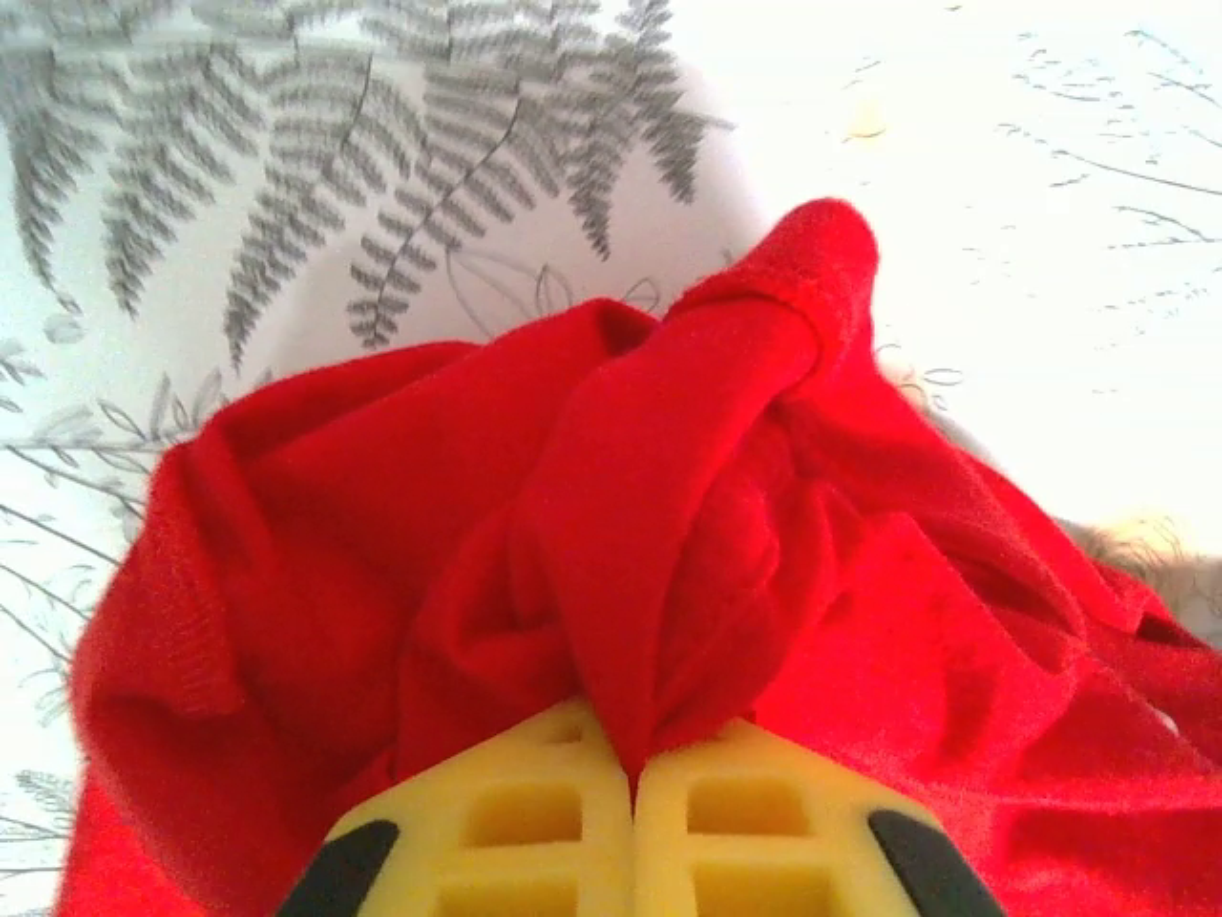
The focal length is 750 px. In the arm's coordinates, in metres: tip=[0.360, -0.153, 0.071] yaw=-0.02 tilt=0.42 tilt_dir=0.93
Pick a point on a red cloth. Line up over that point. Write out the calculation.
Red cloth: at (690, 520)
Going straight down, the gripper lands at: (557, 605)
Error right in the image ≈ 0.005 m
Error up in the image ≈ 0.028 m
Image right, in the arm's axes = (cos(yaw), sin(yaw)) = (cos(-0.02), sin(-0.02)) = (1.000, -0.020)
Image up, in the arm's axes = (-sin(yaw), cos(yaw)) = (0.020, 1.000)
Move = error right × image right + error up × image up = 0.005 × (1.000, -0.020) + 0.028 × (0.020, 1.000) = (0.006, 0.028) m
New position = tip + move = (0.360, -0.153) + (0.006, 0.028) = (0.366, -0.125) m
Distance to move = √(0.006² + 0.028²) = 0.029 m
Already lined up (within 0.02 m)? 0.029 ≥ 0.02, so no
